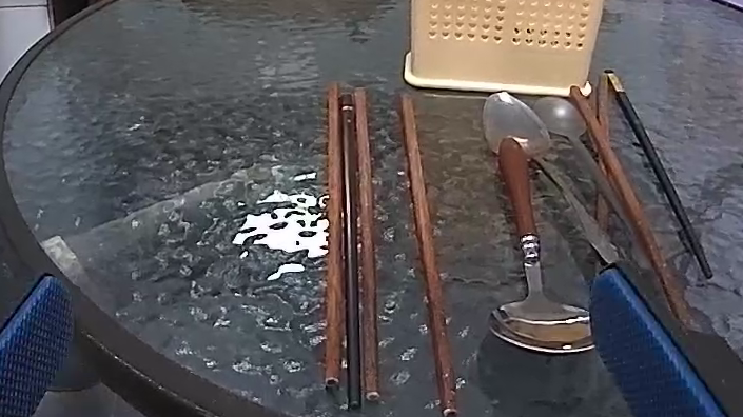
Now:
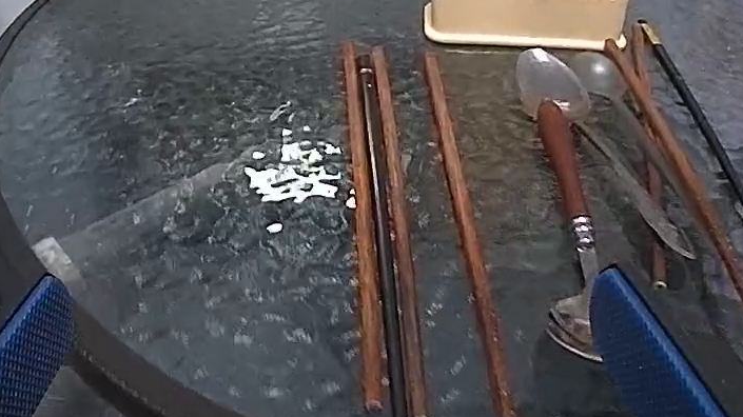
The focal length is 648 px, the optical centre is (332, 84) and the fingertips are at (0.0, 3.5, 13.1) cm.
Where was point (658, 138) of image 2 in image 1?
[610, 174]
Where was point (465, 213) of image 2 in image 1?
[426, 230]
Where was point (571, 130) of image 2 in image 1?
[529, 164]
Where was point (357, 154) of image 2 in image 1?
[333, 178]
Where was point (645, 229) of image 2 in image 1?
[589, 250]
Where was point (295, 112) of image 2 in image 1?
[281, 142]
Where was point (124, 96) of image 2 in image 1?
[129, 122]
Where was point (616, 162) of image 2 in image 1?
[568, 193]
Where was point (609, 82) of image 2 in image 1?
[570, 124]
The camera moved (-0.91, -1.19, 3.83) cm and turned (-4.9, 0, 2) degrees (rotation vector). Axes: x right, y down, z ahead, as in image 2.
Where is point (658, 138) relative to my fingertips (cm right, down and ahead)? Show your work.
Same point in image 1: (610, 174)
Lens distortion: too large to triangulate
Depth ≈ 29.6 cm
Right of the camera ≈ 16.4 cm
Down from the camera ≈ 2.7 cm
Offset = (right, down, depth) - fingertips = (16.4, 2.7, 29.6) - (0.0, 3.5, 13.1) = (16.4, -0.8, 16.5) cm
Between the fingers? no
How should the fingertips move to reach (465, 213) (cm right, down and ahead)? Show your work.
Same point in image 1: (426, 230)
Lens distortion: small
With the camera's turn undone = (426, 230) rotated by (4.9, 0, -2) degrees = (429, 169)
Shift in y = 169 - 213 = -44 px
Pixels from centre = 169 - 84 = 85 px
Depth = (focal length * move down - pixels from centre * move ahead) / shift = (648 * (-1.19) - 85 * 3.83) / (-44) = (-771.12 - 325.55) / (-44) = -1096.67 / (-44) = 24.9 cm
Right of the camera ≈ 5.3 cm
Down from the camera ≈ 5.1 cm
Offset = (right, down, depth) - fingertips = (5.3, 5.1, 24.9) - (0.0, 3.5, 13.1) = (5.3, 1.6, 11.8) cm
Between the fingers? no
